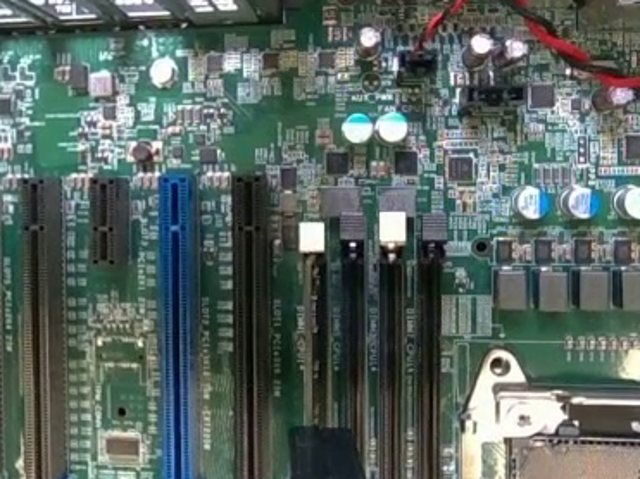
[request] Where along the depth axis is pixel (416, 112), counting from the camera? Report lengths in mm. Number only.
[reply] 188
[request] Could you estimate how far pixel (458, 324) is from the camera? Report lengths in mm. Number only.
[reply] 192
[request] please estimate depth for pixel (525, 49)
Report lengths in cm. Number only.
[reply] 17.2
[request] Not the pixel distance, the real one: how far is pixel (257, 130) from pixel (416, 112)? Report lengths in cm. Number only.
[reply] 4.4
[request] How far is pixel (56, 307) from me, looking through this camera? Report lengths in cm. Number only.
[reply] 19.5
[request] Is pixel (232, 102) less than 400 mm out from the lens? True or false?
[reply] True.
